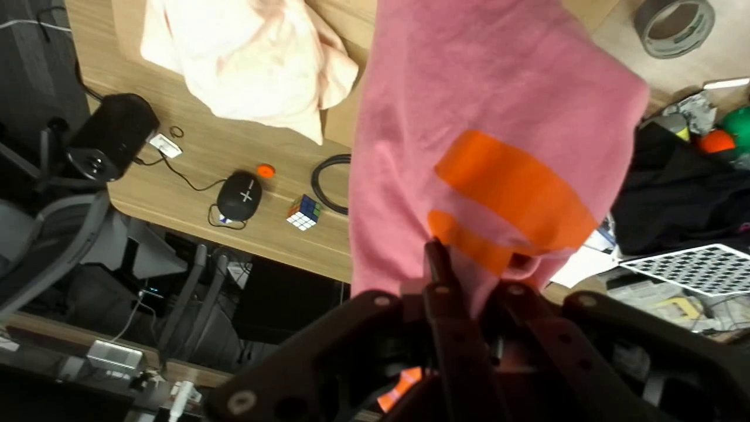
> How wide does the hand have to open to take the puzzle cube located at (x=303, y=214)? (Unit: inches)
3.0in
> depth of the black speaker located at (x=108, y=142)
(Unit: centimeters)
86.1cm
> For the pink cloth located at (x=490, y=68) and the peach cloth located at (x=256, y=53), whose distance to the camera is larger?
the peach cloth
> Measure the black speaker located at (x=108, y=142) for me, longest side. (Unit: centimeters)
19.8cm
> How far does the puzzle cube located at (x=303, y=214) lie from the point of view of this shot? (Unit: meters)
1.079m
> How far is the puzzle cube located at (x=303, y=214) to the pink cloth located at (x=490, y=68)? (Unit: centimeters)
94.9cm
